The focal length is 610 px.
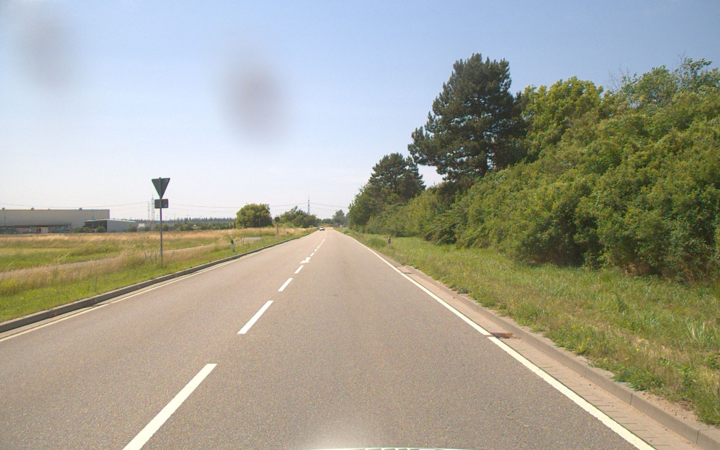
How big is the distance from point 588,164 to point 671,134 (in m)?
3.83

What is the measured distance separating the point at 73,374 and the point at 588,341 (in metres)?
5.79

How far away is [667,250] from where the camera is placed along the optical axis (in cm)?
1347

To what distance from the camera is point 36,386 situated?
642 cm

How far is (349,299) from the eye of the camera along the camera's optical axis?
13143mm

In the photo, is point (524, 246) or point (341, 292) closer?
point (341, 292)

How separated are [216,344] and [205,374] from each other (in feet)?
6.25

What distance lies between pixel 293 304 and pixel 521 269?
9.27m

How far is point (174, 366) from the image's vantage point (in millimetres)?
6901

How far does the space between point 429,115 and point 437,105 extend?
2.87 feet

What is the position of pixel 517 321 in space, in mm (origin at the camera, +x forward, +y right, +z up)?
(9405, 2426, -1416)

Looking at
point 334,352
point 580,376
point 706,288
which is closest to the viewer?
point 580,376

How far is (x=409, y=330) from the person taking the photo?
29.9 feet

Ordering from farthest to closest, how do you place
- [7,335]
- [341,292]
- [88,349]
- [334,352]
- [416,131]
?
[416,131] > [341,292] > [7,335] > [88,349] > [334,352]

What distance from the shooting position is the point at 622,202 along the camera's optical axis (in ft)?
52.9

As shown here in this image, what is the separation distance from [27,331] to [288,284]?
7.22 metres

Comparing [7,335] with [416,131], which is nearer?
[7,335]

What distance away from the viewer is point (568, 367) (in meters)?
6.78

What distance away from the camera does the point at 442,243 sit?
37878mm

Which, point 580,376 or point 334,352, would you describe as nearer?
point 580,376

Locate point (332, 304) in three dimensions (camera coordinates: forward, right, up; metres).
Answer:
(12.40, -0.56, -1.53)

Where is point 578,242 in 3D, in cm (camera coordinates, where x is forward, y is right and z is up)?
(2040, 733, -57)

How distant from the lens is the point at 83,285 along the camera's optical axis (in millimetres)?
17066
